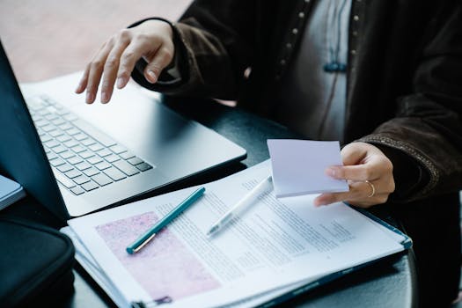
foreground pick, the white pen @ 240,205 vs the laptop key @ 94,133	white pen
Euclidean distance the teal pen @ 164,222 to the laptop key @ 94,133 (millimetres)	290
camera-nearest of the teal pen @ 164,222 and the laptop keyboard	teal pen
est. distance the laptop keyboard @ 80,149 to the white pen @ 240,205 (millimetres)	286
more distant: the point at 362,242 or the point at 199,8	point at 199,8
